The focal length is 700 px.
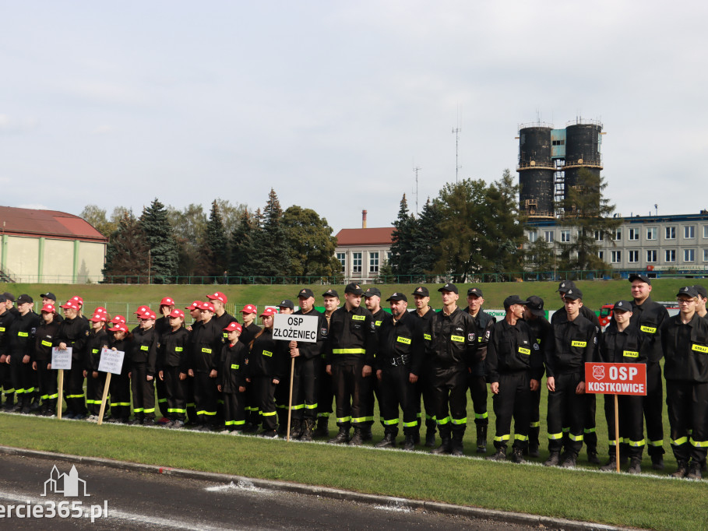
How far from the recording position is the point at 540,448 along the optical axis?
10393 mm

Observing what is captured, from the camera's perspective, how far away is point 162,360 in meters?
11.9

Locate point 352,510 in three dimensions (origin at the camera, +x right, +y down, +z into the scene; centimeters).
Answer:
(-2, 246, 704)

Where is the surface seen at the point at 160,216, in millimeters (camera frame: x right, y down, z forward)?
(-21386, -5366, 76675)

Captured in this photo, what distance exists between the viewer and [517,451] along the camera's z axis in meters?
9.20

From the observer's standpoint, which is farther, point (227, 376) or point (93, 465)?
point (227, 376)

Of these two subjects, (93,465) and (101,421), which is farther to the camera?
(101,421)

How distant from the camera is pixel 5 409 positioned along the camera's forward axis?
43.9ft

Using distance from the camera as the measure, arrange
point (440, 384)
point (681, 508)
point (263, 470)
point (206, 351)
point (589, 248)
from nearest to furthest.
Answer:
point (681, 508) → point (263, 470) → point (440, 384) → point (206, 351) → point (589, 248)

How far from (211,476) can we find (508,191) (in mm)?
64975

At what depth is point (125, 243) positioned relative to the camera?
7416 cm

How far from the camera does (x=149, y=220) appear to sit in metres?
76.3

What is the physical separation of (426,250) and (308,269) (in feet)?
43.1

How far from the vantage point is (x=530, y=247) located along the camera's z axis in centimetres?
7084

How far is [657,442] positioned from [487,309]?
34796mm

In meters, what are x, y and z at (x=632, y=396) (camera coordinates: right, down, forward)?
(3.51, 1.66, 8.93)

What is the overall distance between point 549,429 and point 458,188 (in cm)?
6302

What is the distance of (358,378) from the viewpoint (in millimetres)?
10403

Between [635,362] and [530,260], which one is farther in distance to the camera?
[530,260]

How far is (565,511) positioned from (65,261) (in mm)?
77005

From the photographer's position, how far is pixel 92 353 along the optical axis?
12549 millimetres

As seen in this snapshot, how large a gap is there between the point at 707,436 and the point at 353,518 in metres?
4.60

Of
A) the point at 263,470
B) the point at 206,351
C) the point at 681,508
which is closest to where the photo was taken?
the point at 681,508
